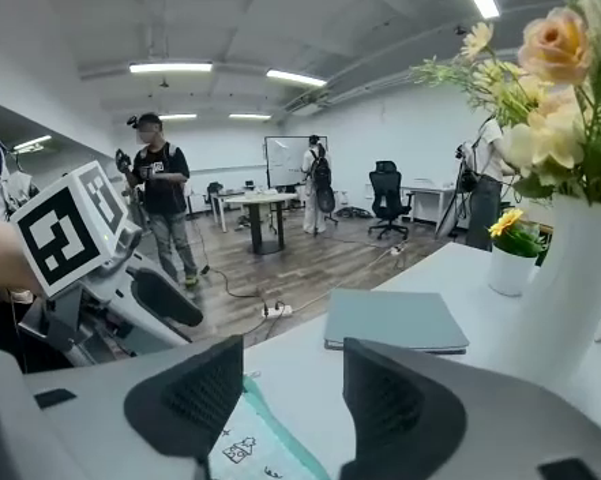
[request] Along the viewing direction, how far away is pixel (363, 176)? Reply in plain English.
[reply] 4.09 metres or so.
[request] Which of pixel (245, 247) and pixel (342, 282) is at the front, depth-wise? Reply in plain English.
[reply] That's pixel (342, 282).
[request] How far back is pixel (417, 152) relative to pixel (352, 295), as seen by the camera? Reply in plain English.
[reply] 2.78 metres behind.
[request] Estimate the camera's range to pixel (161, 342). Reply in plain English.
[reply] Looks like 0.14 metres.
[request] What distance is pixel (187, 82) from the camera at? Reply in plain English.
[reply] Roughly 3.07 metres from the viewpoint.
